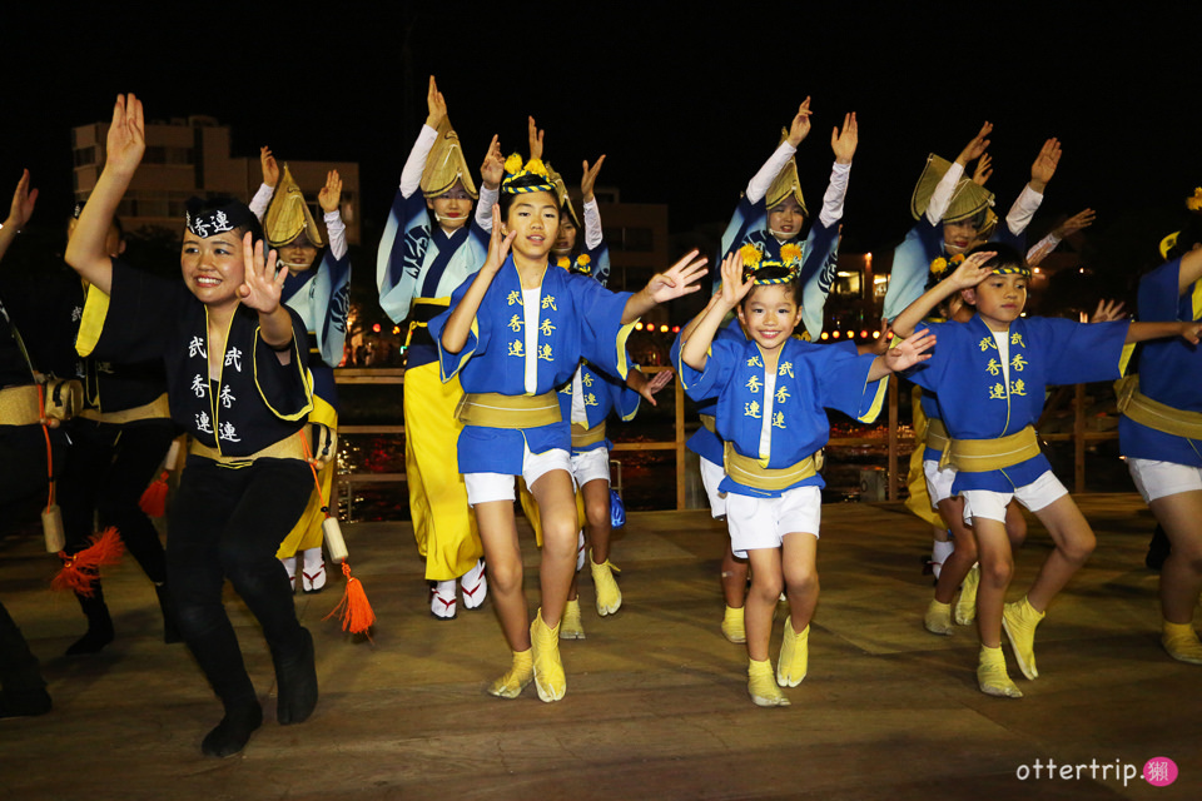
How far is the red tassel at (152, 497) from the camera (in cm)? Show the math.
Endpoints: (161, 471), (154, 518)
Actual size ≈ 22.3 cm
Apparent size = √((161 − 154)² + (518 − 471)²) = 48 px
Focal length ≈ 950 px
Depth = focal length × actual size / apparent size = 950 × 22.3 / 48 = 441.4 cm
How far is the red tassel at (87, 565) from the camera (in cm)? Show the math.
Endpoints: (50, 585), (124, 548)
Actual size ≈ 33.6 cm
Apparent size = √((124 − 50)² + (585 − 548)²) = 83 px
Depth = focal length × actual size / apparent size = 950 × 33.6 / 83 = 384.6 cm
